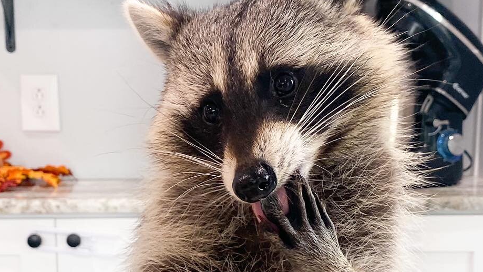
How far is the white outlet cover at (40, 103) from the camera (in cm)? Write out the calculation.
Edge pixels: (40, 74), (40, 131)
True size ≈ 22.3 cm
Size in the image = 131 - 74 = 57 px
Focal length ≈ 640 px
Distance = focal length · true size / size in the image = 640 · 22.3 / 57 = 250.4 cm
